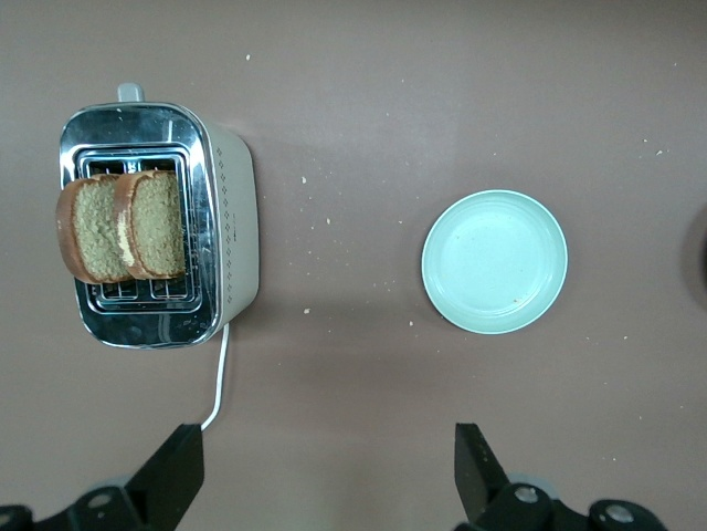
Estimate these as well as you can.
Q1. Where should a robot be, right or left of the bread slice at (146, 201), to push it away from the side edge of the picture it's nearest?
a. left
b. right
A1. a.

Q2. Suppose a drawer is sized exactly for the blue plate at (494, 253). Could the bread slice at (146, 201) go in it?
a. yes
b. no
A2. a.

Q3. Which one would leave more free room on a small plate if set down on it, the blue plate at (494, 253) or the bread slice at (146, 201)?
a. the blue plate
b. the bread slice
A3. b.

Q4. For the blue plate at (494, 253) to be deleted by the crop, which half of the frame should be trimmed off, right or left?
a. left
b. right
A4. b.

